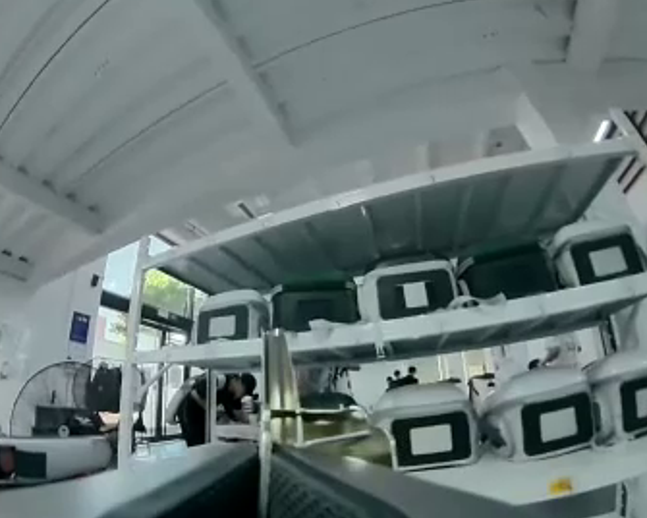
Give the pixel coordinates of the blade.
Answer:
(267, 385)

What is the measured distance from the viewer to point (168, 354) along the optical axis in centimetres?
89.9

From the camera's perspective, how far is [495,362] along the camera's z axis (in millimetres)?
4611

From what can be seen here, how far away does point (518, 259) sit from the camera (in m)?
0.843

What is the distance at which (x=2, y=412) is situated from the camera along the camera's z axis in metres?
1.646

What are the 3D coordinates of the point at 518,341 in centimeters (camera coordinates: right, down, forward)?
(85.5, 32.4, 116.1)

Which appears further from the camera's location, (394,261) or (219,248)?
(219,248)

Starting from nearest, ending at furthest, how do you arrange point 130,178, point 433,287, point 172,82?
point 433,287
point 172,82
point 130,178

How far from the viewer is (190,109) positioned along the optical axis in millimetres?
1619

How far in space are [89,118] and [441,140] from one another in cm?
220.3

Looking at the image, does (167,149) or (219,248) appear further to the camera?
(167,149)

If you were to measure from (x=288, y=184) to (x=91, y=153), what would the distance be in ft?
4.882

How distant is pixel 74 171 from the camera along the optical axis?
176.3 centimetres

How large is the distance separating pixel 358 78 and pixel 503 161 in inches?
45.80

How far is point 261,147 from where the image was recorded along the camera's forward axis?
1.932 m

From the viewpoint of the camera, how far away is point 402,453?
75.6 centimetres

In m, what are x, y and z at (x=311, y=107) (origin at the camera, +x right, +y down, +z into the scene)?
(-0.046, -0.966, 1.795)

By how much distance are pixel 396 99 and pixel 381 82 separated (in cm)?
14.6
